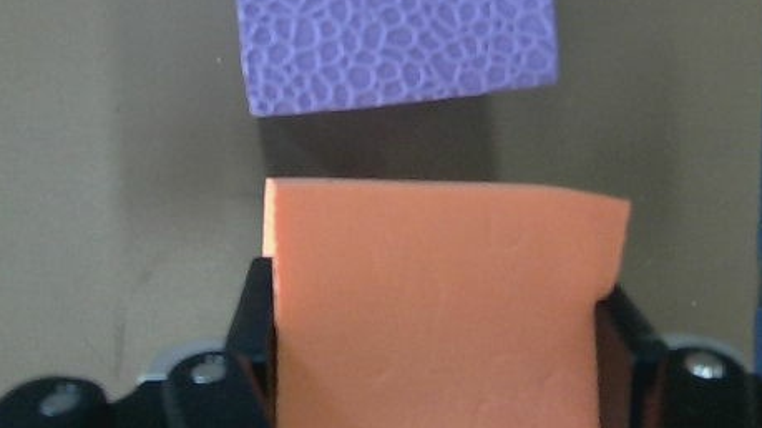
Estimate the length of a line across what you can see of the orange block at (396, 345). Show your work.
Physical size ≈ 5.3 cm
Edges: (278, 342), (593, 351)
Size in pixels = √((593 - 278)² + (351 - 342)²) = 315 px
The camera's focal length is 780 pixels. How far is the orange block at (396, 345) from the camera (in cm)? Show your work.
Depth = focal length · physical size / size in pixels = 780 · 5.3 / 315 = 13.1 cm
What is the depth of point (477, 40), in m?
0.15
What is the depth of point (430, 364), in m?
0.13
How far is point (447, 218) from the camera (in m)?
0.13
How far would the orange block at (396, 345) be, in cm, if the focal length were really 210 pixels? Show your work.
Depth = focal length · physical size / size in pixels = 210 · 5.3 / 315 = 3.5 cm
